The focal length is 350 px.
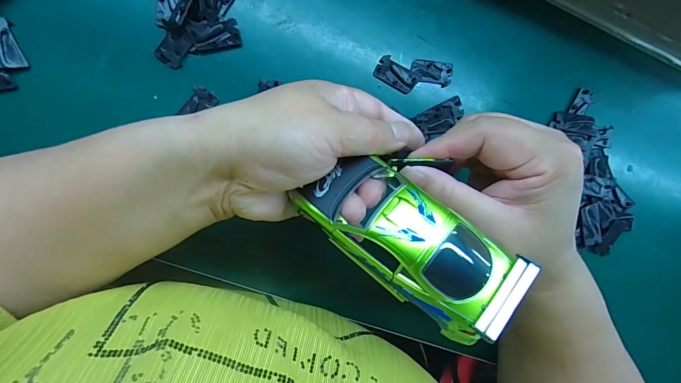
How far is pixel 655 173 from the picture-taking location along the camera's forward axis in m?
0.317

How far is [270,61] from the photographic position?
10.46 inches

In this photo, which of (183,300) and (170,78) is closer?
(183,300)

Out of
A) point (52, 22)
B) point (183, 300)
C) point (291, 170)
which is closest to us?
point (291, 170)

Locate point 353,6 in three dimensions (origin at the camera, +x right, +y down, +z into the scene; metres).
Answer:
(0.010, -0.140, 0.268)

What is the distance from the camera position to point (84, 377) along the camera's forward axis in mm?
152

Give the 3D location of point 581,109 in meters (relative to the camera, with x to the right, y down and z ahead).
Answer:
(0.205, -0.070, 0.300)

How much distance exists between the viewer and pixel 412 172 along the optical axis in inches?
8.04

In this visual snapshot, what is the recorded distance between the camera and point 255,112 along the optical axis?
6.81 inches

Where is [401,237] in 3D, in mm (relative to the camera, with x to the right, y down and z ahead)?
(30, 22, 169)

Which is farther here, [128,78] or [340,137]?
[128,78]

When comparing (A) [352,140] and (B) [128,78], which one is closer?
(A) [352,140]

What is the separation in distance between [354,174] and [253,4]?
15.8cm

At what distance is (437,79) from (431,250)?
0.548ft

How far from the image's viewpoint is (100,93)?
0.249 metres

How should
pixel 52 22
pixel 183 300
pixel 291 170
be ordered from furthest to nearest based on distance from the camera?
1. pixel 52 22
2. pixel 183 300
3. pixel 291 170

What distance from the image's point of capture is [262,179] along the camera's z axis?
17.8 cm

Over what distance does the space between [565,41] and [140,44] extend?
336mm

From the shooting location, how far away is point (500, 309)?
0.159 meters

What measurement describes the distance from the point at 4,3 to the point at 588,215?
46.0 centimetres

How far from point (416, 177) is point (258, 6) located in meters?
0.174

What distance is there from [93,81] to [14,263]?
13.1 cm

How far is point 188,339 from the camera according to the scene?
174 millimetres
